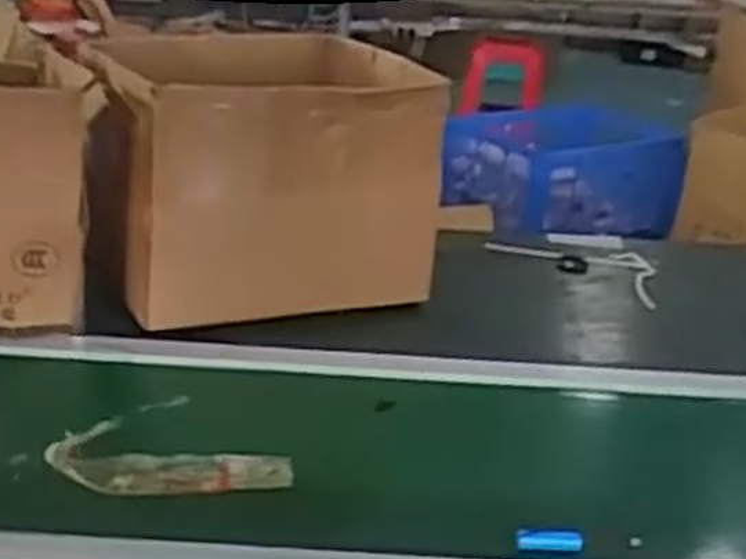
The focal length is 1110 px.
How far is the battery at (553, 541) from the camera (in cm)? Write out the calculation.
Opposite edges: (515, 540), (584, 542)
Actual size ≈ 5.3 cm
Apparent size = √((584 - 515)² + (542 - 540)²) = 69 px
Depth = focal length × actual size / apparent size = 1110 × 5.3 / 69 = 85.3 cm
